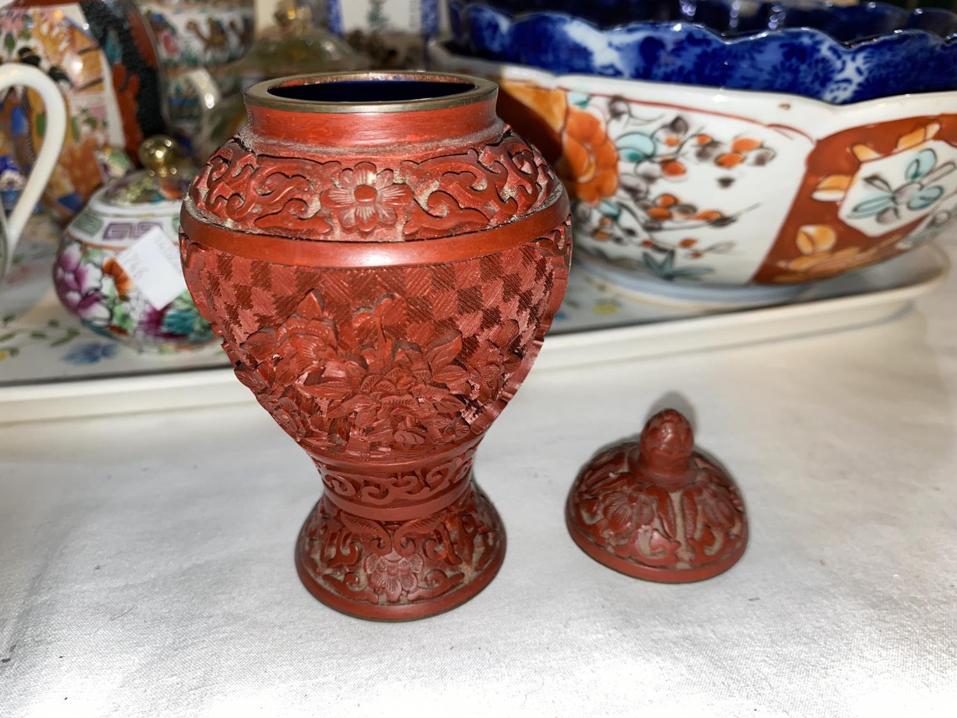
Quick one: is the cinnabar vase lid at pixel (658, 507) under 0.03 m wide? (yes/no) No
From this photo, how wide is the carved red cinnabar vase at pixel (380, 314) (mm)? That'd be about 81 mm.
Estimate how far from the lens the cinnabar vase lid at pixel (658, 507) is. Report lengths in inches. Its depth is about 13.4 in.
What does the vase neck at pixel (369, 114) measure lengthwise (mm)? Best guess, 57 mm.
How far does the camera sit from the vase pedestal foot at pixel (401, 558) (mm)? 336 mm or so.
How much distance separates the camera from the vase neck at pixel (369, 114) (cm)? That's 27.3 cm.
